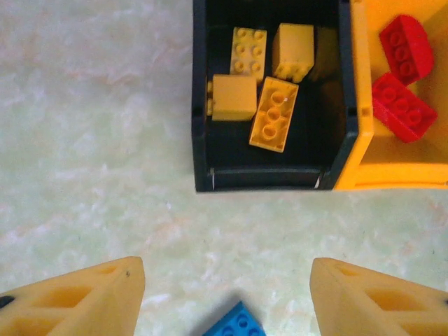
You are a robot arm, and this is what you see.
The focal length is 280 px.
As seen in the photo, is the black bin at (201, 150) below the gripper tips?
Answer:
no
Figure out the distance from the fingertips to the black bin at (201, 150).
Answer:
11.5 centimetres
